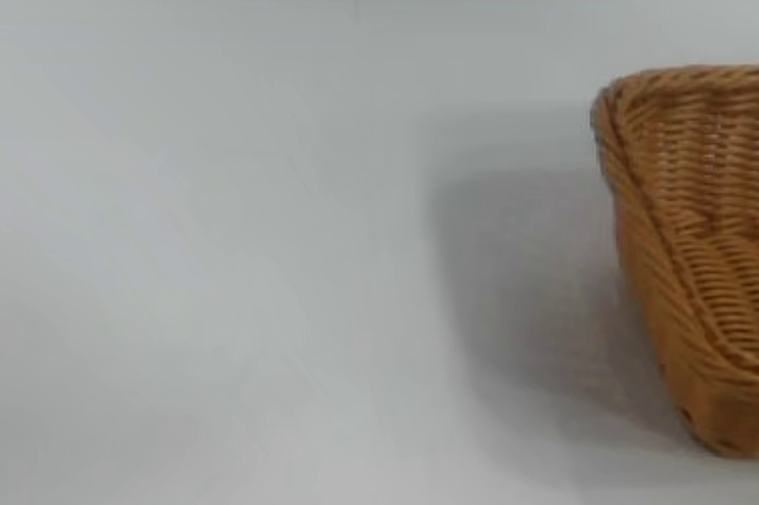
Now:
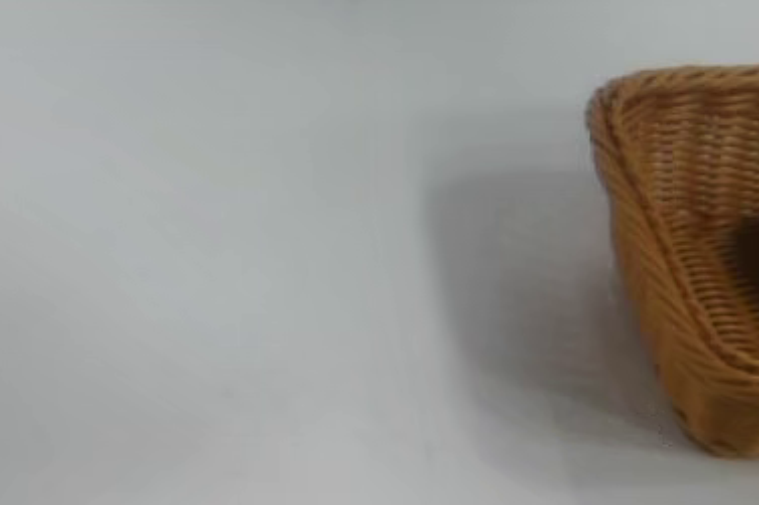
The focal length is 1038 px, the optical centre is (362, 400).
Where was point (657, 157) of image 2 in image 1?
[662, 157]
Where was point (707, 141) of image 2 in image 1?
[712, 141]
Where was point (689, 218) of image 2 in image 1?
[694, 218]
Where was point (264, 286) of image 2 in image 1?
[268, 286]
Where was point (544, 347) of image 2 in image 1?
[548, 347]
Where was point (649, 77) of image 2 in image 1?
[654, 76]
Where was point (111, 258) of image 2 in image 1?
[115, 258]
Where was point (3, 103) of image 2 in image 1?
[7, 103]
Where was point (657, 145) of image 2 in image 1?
[662, 145]
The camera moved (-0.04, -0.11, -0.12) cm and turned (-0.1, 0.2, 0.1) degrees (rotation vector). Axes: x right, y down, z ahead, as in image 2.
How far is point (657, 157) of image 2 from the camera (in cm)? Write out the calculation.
Match in image 1: (662, 157)
Lens distortion: small
Corrected for the turn = (662, 157) rotated by (0.1, -0.2, -0.1) degrees = (658, 155)
Shift in y = 155 - 157 = -2 px, too small to triangulate
Depth by eye ≈ 50.4 cm
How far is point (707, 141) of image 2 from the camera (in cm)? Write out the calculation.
Match in image 1: (712, 141)
Lens distortion: small
Corrected for the turn = (712, 141) rotated by (0.1, -0.2, -0.1) degrees = (708, 139)
Shift in y = 139 - 141 = -2 px, too small to triangulate
Depth by eye ≈ 50.5 cm
